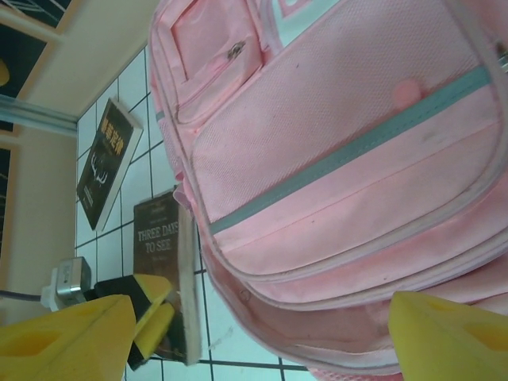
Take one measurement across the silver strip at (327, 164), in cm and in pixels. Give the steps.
Physical size ≈ 20.7 cm
Endpoints: (212, 232), (488, 71)
Size in the image = √((488 − 212)² + (232 − 71)²) = 320 px
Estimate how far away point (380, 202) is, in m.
0.168
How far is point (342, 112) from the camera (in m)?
0.189
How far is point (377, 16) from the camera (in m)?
0.184
